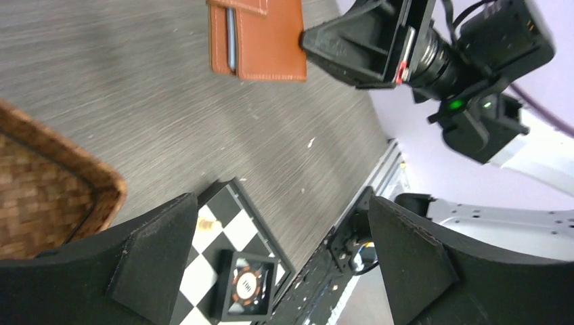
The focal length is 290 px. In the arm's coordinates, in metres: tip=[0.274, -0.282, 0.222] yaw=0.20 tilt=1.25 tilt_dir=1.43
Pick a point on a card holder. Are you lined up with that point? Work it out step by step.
Card holder: pixel (261, 42)
Spot straight below the gripper: (134, 215)
Gap right in the picture ≈ 0.007 m
Gap up in the picture ≈ 0.109 m
Picture right, in the arm's axes = (cos(yaw), sin(yaw)) = (cos(0.20), sin(0.20)) = (0.980, 0.199)
Picture up, in the arm's axes = (-sin(yaw), cos(yaw)) = (-0.199, 0.980)
Move = gap right × picture right + gap up × picture up = 0.007 × (0.980, 0.199) + 0.109 × (-0.199, 0.980) = (-0.015, 0.108) m
Goal = tip + move = (0.274, -0.282) + (-0.015, 0.108) = (0.259, -0.174) m
Distance to move = √((-0.015)² + 0.108²) = 0.109 m
Lined up (within 0.02 m)? 0.109 ≥ 0.02, so no
